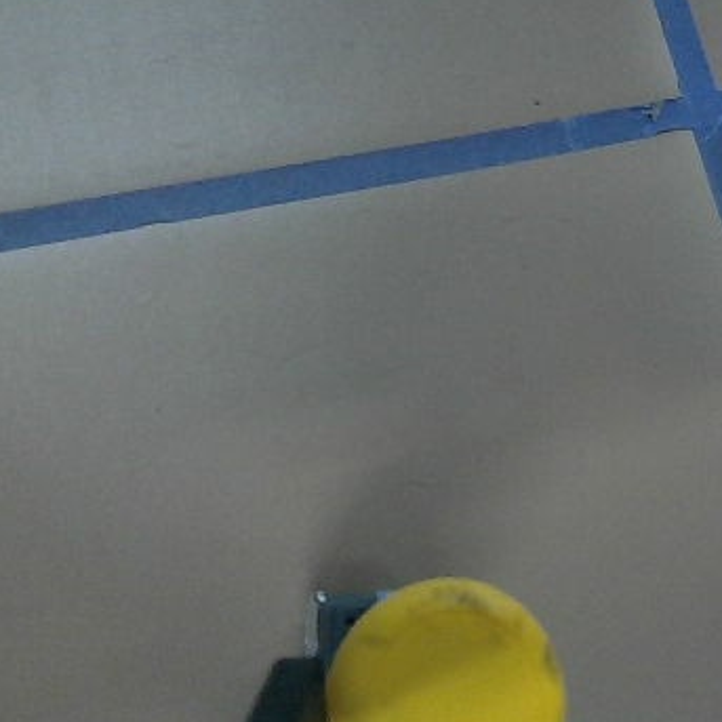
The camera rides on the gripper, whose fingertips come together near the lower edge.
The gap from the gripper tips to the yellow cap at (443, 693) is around 2.1 cm.
